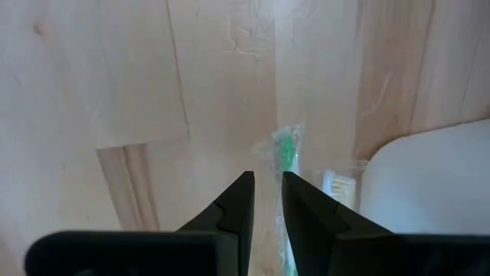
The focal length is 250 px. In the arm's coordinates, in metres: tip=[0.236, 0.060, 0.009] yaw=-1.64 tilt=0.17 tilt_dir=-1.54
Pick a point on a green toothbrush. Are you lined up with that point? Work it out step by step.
Green toothbrush: at (285, 150)
Where the gripper would land: (257, 158)
Error right in the image ~ 0.015 m
Error up in the image ~ 0.004 m
Image right, in the arm's axes = (cos(yaw), sin(yaw)) = (cos(-1.64), sin(-1.64)) = (-0.069, -0.998)
Image up, in the arm's axes = (-sin(yaw), cos(yaw)) = (0.998, -0.069)
Move = error right * image right + error up * image up = 0.015 * (-0.069, -0.998) + 0.004 * (0.998, -0.069) = (0.003, -0.015) m
New position = tip + move = (0.236, 0.060) + (0.003, -0.015) = (0.239, 0.045) m
Length of the move = sqrt(0.003**2 + (-0.015)**2) = 0.015 m
Lined up (within 0.02 m)? 0.015 < 0.02, so yes
